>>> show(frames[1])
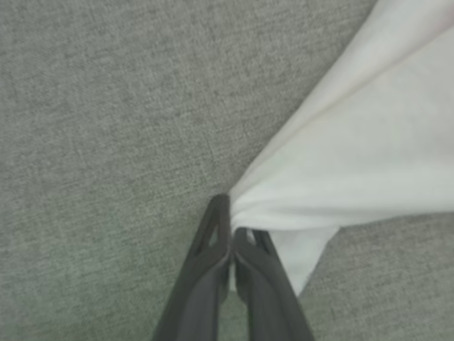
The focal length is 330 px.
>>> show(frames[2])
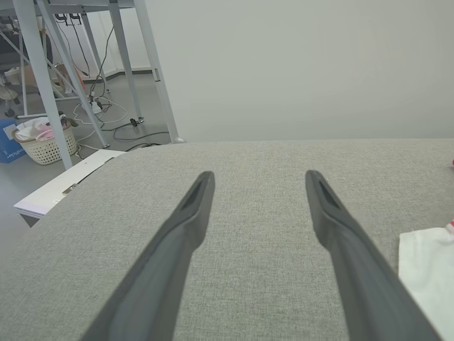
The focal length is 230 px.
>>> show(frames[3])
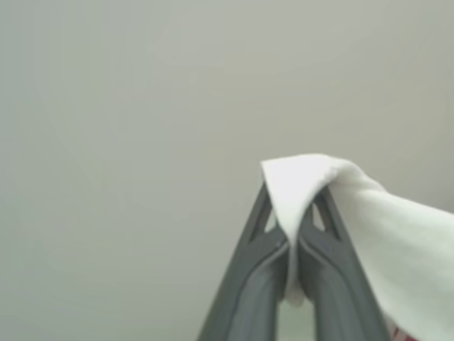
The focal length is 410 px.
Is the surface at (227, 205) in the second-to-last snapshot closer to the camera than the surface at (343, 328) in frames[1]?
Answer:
No.
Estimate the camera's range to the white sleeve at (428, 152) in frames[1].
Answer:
9.4 centimeters.
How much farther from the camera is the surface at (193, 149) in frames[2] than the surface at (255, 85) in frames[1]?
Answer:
34.0 centimeters.
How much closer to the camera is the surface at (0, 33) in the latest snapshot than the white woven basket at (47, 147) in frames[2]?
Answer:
72.3 centimeters.
